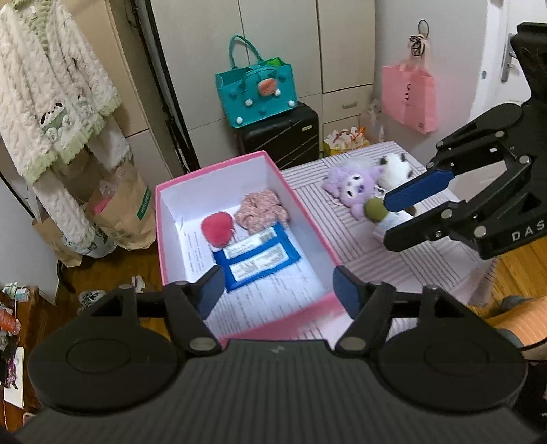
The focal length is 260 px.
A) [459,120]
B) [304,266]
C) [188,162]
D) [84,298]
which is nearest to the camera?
[304,266]

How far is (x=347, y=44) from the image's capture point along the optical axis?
1042mm

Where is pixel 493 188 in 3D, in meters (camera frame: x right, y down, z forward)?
(0.116, -0.012, 0.099)

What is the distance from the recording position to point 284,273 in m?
0.395

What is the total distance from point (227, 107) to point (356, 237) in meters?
0.719

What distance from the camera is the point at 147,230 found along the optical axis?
1080 mm

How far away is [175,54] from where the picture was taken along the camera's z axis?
2.683ft

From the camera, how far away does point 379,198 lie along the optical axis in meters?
0.440

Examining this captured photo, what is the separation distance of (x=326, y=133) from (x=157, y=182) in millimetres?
995

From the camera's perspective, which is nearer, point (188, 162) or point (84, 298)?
point (84, 298)

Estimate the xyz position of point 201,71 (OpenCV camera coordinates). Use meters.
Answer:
(-0.309, -0.579, 0.913)

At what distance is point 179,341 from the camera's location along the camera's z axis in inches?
2.46

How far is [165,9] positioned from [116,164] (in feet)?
2.399

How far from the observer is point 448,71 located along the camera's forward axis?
0.735m

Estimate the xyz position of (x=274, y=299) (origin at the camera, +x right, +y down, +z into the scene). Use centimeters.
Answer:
(-0.3, 13.3, 36.7)

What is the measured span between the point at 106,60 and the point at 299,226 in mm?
1090

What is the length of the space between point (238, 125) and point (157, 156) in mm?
535

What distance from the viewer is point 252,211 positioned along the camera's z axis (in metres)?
0.450

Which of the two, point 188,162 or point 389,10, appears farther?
point 188,162

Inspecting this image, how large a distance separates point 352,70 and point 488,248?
134.3cm

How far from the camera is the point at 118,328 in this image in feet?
0.196

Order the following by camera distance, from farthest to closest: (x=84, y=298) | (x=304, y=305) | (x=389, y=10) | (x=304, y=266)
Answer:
(x=84, y=298) > (x=389, y=10) > (x=304, y=266) > (x=304, y=305)

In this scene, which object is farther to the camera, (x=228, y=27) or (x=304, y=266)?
(x=228, y=27)
